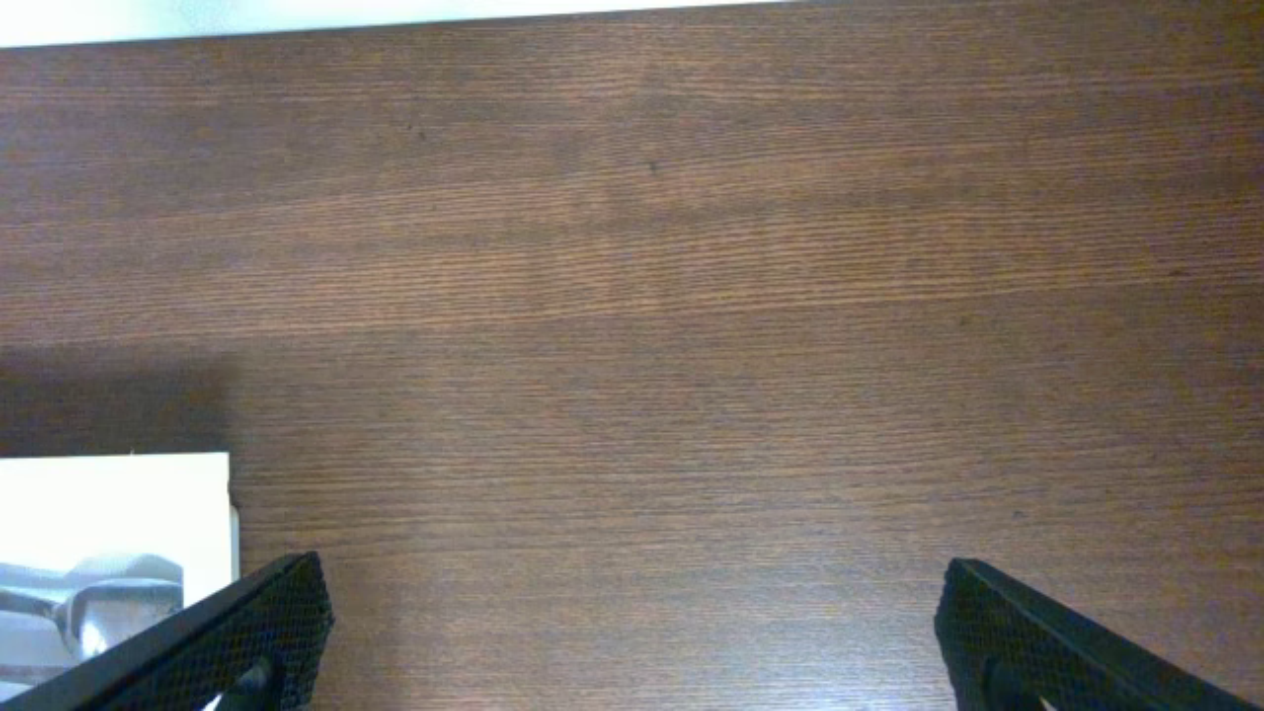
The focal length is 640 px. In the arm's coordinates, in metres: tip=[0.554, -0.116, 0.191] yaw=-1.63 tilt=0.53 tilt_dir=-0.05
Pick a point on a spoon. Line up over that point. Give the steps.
Spoon: at (111, 609)
Going straight down, the gripper lands at: (629, 472)
Gap right in the picture ~ -0.229 m
Gap up in the picture ~ -0.062 m
Picture right, in the arm's axes = (cos(yaw), sin(yaw)) = (cos(-1.63), sin(-1.63)) = (-0.059, -0.998)
Picture up, in the arm's axes = (-sin(yaw), cos(yaw)) = (0.998, -0.059)
Move = gap right * picture right + gap up * picture up = -0.229 * (-0.059, -0.998) + (-0.062) * (0.998, -0.059) = (-0.048, 0.232) m
Target = tip + move = (0.554, -0.116) + (-0.048, 0.232) = (0.506, 0.116) m
Distance to move = sqrt((-0.048)**2 + 0.232**2) = 0.237 m
Lined up already (within 0.02 m)? 0.237 >= 0.02, so no
